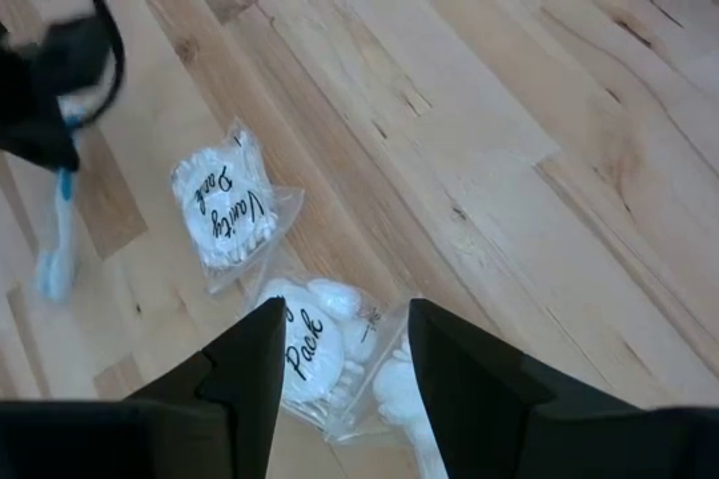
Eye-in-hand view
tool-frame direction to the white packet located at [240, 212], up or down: down
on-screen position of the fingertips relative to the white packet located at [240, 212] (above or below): below
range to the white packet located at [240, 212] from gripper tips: 0.182 m
